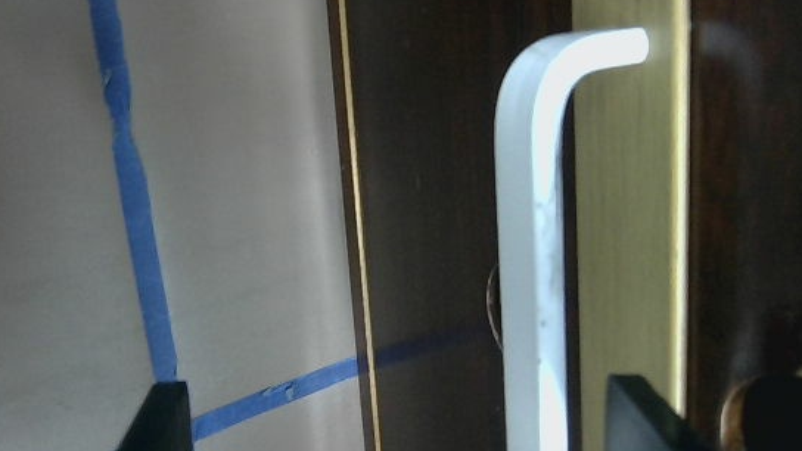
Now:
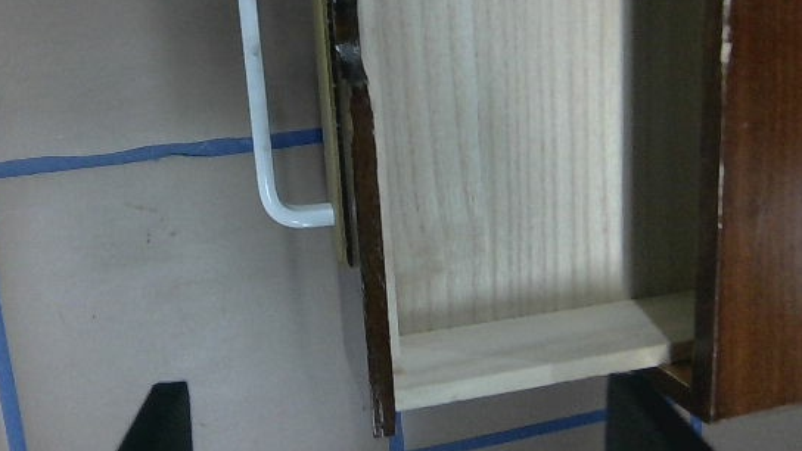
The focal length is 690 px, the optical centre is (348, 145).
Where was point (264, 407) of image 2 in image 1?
out of view
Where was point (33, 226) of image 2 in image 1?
out of view
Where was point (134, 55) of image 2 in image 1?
out of view
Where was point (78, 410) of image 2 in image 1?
out of view
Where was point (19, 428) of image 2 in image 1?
out of view
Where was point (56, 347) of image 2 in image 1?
out of view
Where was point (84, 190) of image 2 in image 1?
out of view
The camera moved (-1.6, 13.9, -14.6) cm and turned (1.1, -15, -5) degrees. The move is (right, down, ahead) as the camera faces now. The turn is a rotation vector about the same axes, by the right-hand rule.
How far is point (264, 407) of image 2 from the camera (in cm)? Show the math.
Same point in image 1: out of view, so can't triangulate
Depth by eye ~ 47.1 cm
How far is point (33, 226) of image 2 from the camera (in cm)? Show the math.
Same point in image 1: out of view, so can't triangulate
Depth by eye ~ 41.3 cm
